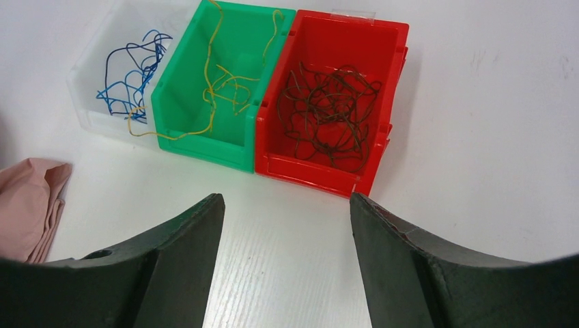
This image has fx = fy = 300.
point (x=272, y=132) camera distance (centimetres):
30.1
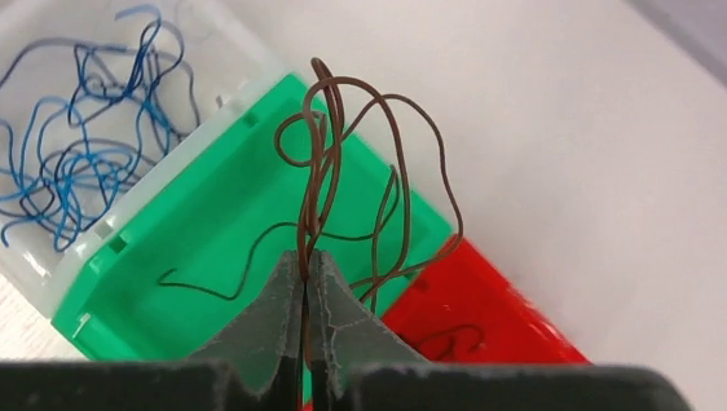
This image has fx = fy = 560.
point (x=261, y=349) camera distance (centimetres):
8.1
